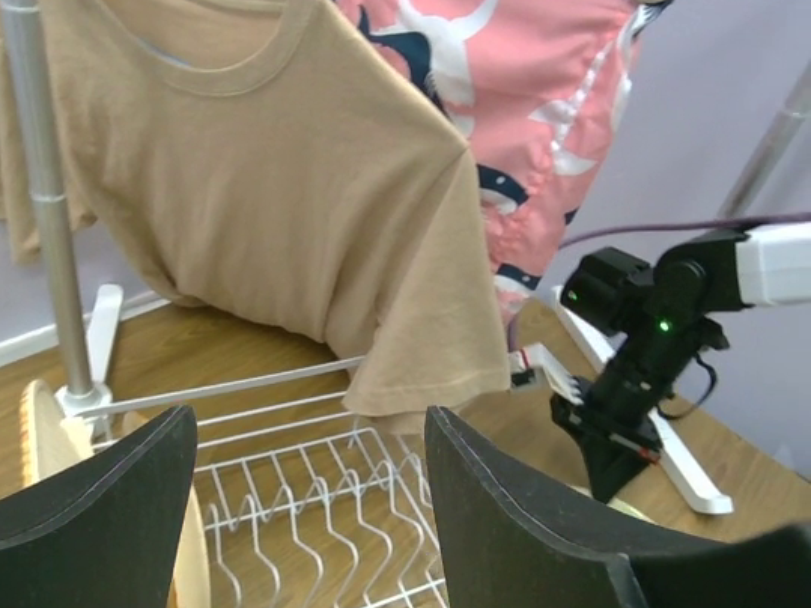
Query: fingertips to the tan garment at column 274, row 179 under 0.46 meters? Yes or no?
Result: yes
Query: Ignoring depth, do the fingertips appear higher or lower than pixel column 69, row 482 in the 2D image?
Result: higher
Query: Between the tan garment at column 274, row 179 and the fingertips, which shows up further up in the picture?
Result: the tan garment at column 274, row 179
